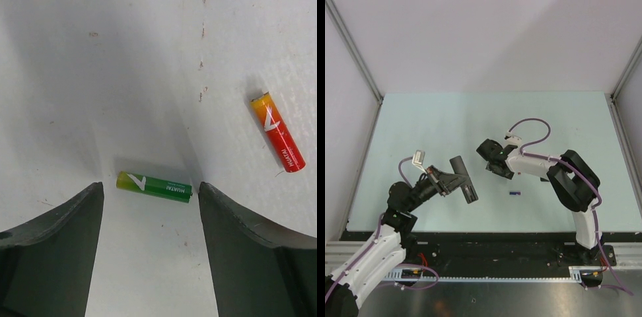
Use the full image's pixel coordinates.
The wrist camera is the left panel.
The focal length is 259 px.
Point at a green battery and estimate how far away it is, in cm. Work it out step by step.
Position in the image: (153, 187)
Opposite edges: (116, 179), (192, 195)
Size in the image = √((192 - 116)² + (195 - 179)²) = 78 px
Real size ≈ 4.4 cm
Distance from the camera = focal length · real size / size in the image = 259 · 4.4 / 78 = 14.6 cm
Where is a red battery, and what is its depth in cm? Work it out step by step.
Position in the image: (277, 131)
Opposite edges: (259, 98), (297, 171)
Size in the image = √((297 - 259)² + (171 - 98)²) = 82 px
Real size ≈ 4.3 cm
Distance from the camera = focal length · real size / size in the image = 259 · 4.3 / 82 = 13.6 cm
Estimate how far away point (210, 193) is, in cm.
12.5
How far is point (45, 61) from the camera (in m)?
0.143
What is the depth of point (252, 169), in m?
0.144
